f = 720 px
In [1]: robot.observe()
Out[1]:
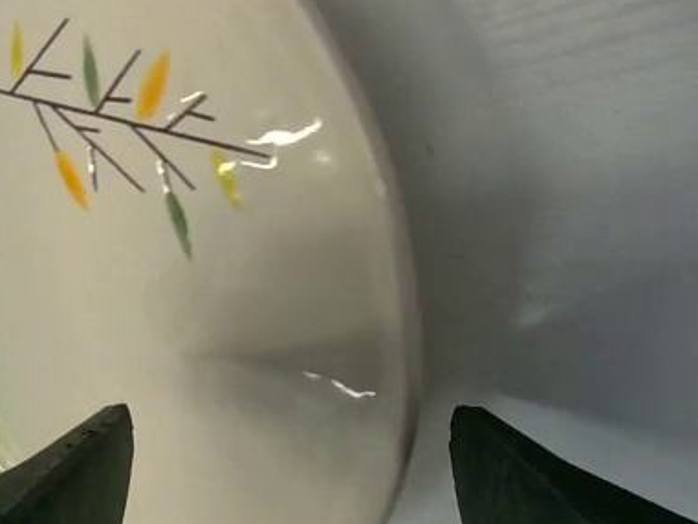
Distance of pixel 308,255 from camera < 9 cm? No
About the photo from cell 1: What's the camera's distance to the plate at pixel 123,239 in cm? 19.0
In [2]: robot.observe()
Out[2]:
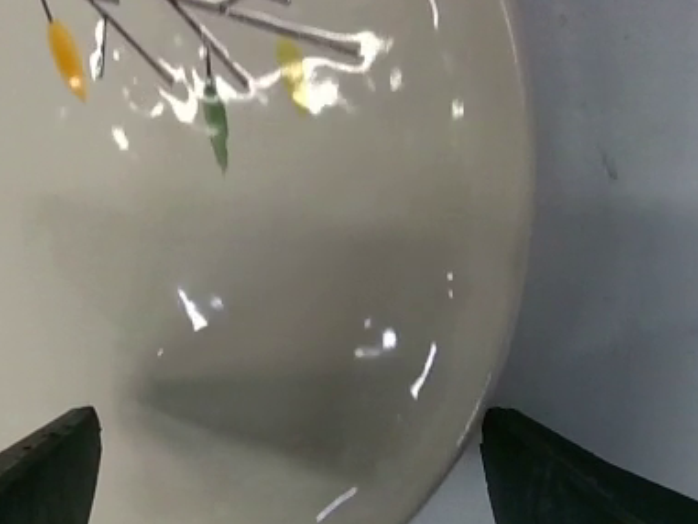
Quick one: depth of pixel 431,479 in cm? 15.5
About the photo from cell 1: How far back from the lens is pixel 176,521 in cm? 21.5
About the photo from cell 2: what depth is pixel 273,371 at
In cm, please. 16.0
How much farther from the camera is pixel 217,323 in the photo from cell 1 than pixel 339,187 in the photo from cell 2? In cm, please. 3.5
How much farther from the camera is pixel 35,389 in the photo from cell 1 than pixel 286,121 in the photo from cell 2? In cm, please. 8.5
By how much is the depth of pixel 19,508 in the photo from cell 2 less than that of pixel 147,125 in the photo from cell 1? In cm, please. 7.2
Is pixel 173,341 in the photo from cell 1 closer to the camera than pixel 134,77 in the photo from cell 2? No
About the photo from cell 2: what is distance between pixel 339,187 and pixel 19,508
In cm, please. 8.3
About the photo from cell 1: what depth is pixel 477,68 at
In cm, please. 14.0
